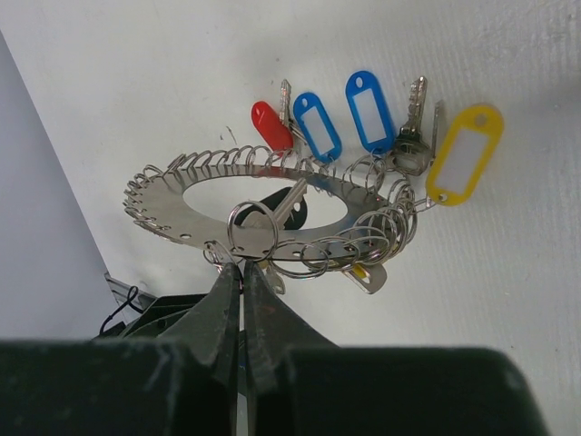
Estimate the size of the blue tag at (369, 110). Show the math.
Real size ≈ 4.8 cm
Endpoints: (357, 73), (383, 153)
Size in pixels = √((383 - 357)² + (153 - 73)²) = 84 px
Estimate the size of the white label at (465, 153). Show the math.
Real size ≈ 3.3 cm
Endpoints: (448, 190), (475, 132)
Size in pixels = √((475 - 448)² + (190 - 132)²) = 64 px
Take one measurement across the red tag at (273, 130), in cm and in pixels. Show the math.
Real size ≈ 4.3 cm
Endpoints: (254, 103), (287, 149)
Size in pixels = √((287 - 254)² + (149 - 103)²) = 57 px
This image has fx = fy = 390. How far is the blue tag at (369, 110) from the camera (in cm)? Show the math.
Distance = focal length × real size / size in pixels = 390 × 4.8 / 84 = 22.3 cm
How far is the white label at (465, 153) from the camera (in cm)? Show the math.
Distance = focal length × real size / size in pixels = 390 × 3.3 / 64 = 20.1 cm
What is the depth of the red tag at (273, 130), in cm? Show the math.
Distance = focal length × real size / size in pixels = 390 × 4.3 / 57 = 29.4 cm
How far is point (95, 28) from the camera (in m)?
0.44
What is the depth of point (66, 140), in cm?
69.8
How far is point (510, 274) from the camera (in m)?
0.20
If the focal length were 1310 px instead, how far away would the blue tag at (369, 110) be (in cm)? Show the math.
Distance = focal length × real size / size in pixels = 1310 × 4.8 / 84 = 74.9 cm
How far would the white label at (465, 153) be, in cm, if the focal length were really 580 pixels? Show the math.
Distance = focal length × real size / size in pixels = 580 × 3.3 / 64 = 29.9 cm
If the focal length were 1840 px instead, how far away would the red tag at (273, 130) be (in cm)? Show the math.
Distance = focal length × real size / size in pixels = 1840 × 4.3 / 57 = 138.8 cm
